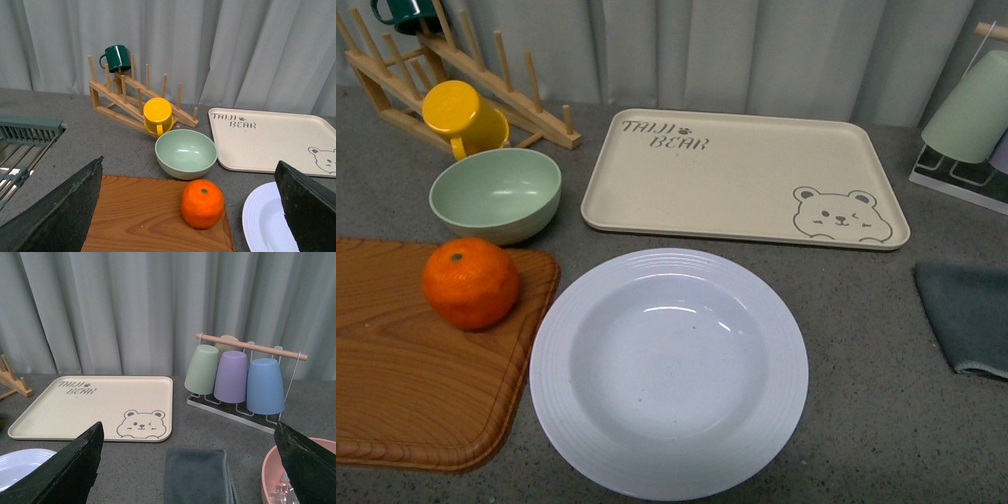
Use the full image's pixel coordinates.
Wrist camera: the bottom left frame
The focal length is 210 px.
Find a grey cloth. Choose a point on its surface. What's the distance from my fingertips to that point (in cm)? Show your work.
Where the fingertips would meet: pixel (184, 427), depth ≈ 10.0 cm
Grey cloth: pixel (197, 475), depth ≈ 37.4 cm
Forward = object depth − fingertip depth = 37.4 − 10.0 = 27.4 cm
Right of the fingertips ≈ 4.4 cm
Down from the fingertips ≈ 14.8 cm
Distance = √(forward² + right² + down²) = √(27.4² + 4.4² + 14.8²) = 31.5 cm
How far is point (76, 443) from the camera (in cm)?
8.1
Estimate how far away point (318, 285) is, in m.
0.562
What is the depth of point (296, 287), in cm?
58.9
